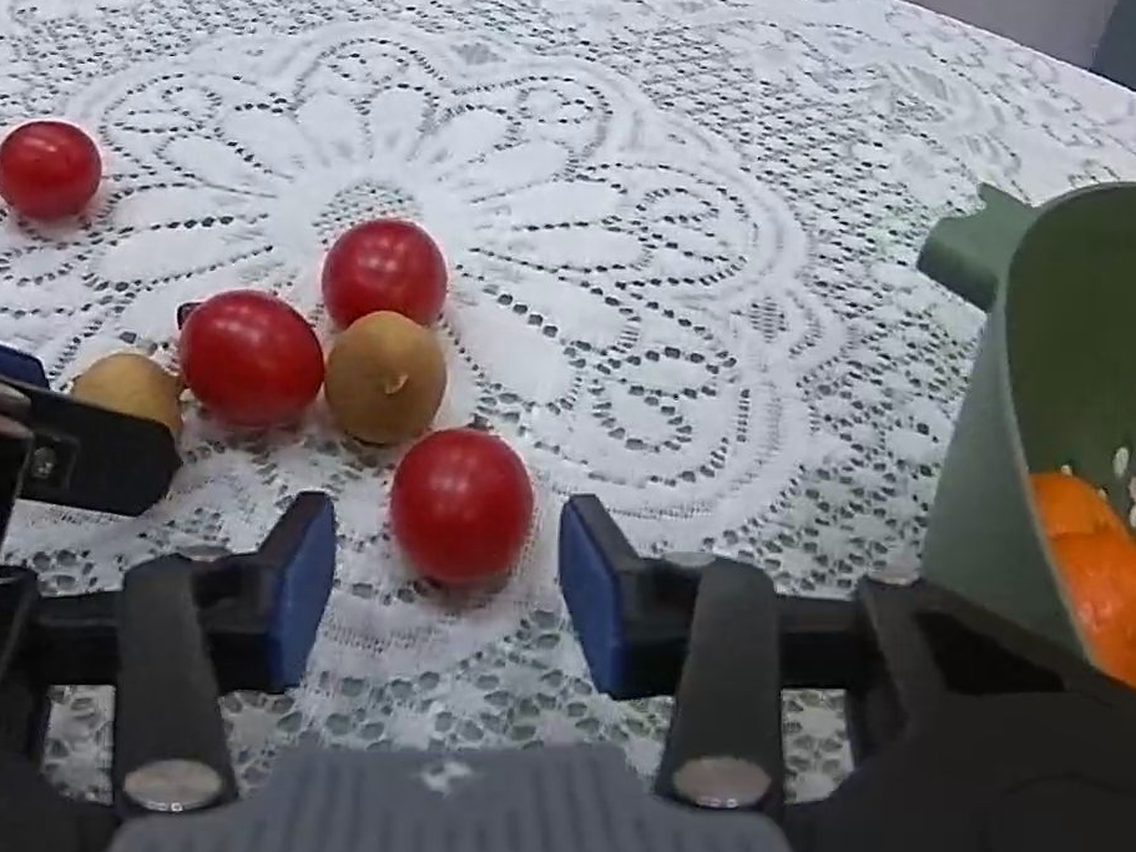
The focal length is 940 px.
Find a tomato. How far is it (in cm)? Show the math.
Pixel: (460, 498)
Edges: (461, 429), (461, 583)
Span in the image = 583 - 429 = 154 px
Actual span ≈ 2.9 cm
Distance = focal length * actual span / span in the image = 940 * 2.9 / 154 = 17.7 cm
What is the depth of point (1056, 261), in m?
0.162
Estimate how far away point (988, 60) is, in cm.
41.3
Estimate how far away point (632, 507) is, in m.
0.198
